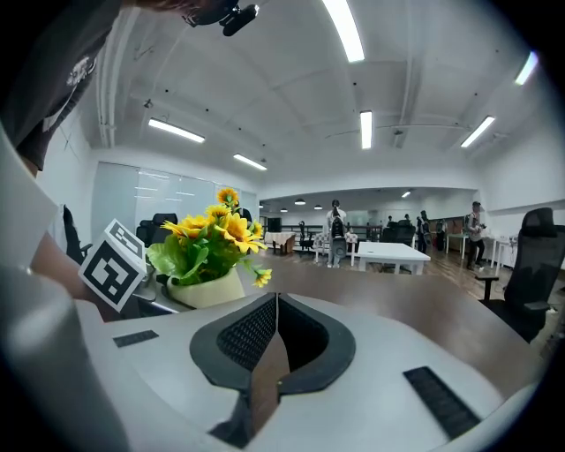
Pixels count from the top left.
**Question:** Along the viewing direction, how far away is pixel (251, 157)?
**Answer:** 15.9 ft

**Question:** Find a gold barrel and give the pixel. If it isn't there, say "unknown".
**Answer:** unknown

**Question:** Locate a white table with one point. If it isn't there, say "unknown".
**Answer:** (393, 256)

